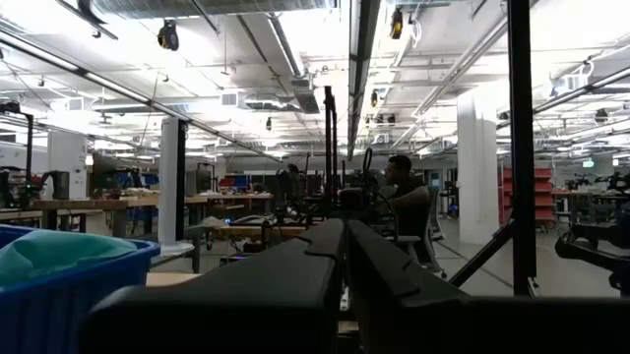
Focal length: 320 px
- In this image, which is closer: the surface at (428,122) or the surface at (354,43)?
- The surface at (354,43)
